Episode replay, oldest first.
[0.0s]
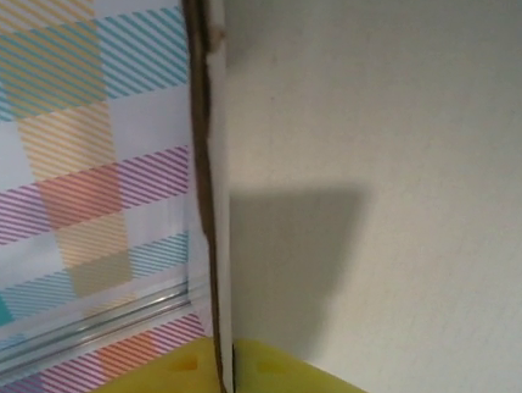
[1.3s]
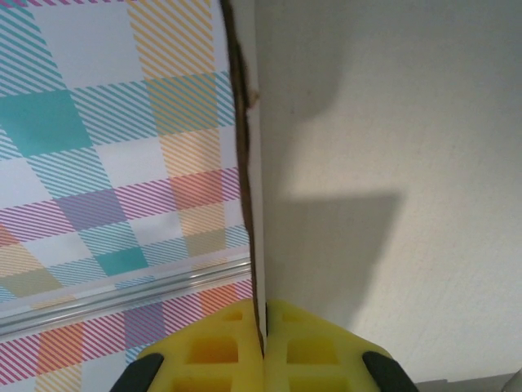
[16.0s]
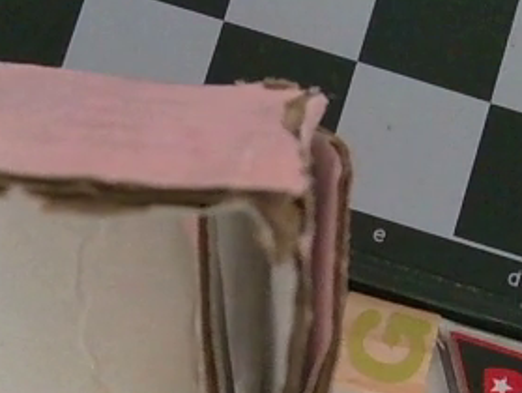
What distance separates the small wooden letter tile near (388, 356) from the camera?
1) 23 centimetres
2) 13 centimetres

1) 23 centimetres

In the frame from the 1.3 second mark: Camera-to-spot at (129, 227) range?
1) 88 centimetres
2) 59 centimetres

2) 59 centimetres

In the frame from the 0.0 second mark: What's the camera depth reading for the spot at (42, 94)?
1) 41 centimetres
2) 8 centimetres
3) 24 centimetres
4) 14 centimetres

1) 41 centimetres

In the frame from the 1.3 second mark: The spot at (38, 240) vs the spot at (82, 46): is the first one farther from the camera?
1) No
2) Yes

2) Yes

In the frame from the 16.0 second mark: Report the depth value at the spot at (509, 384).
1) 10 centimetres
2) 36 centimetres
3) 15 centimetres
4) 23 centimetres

4) 23 centimetres

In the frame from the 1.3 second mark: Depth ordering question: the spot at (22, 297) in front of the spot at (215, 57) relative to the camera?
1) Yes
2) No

2) No

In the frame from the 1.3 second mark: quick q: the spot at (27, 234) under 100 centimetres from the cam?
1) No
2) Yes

2) Yes

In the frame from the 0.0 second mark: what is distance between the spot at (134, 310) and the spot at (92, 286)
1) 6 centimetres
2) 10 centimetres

2) 10 centimetres

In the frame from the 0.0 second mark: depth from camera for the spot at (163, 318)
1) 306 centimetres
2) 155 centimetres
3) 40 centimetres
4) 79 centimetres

4) 79 centimetres

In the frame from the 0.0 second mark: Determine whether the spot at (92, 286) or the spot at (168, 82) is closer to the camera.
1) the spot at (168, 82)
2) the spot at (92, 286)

1) the spot at (168, 82)

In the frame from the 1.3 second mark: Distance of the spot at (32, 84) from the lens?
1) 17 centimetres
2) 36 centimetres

2) 36 centimetres

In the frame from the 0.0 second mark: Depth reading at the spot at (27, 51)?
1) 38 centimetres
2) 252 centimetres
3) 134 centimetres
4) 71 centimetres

1) 38 centimetres

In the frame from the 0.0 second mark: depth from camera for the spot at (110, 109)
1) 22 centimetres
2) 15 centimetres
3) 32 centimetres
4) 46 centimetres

4) 46 centimetres

